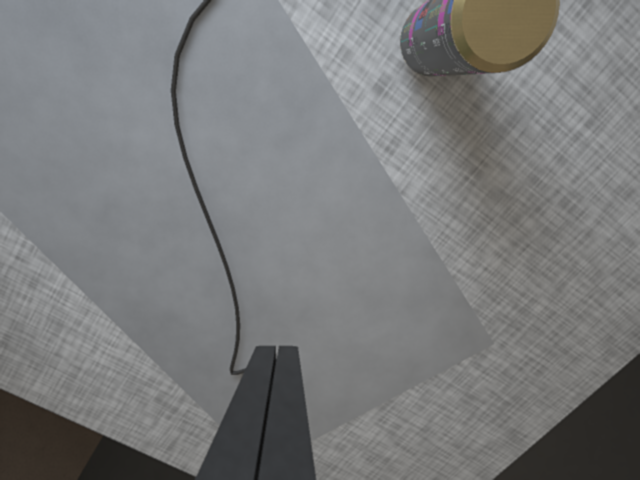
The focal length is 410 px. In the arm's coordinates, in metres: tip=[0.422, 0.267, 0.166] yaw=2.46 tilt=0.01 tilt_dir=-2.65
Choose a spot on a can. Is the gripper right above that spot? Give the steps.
Can: pixel (476, 35)
Where the gripper would land: (300, 177)
Gap right in the picture ~ 0.088 m
Gap up in the picture ~ 0.102 m
Picture right, in the arm's axes = (cos(yaw), sin(yaw)) = (cos(2.46), sin(2.46)) = (-0.777, 0.630)
Picture up, in the arm's axes = (-sin(yaw), cos(yaw)) = (-0.630, -0.777)
Move = gap right * picture right + gap up * picture up = 0.088 * (-0.777, 0.630) + 0.102 * (-0.630, -0.777) = (-0.133, -0.024) m
New position = tip + move = (0.422, 0.267) + (-0.133, -0.024) = (0.289, 0.243) m
Distance to move = sqrt((-0.133)**2 + (-0.024)**2) = 0.135 m
Lined up (within 0.02 m)? 0.135 >= 0.02, so no
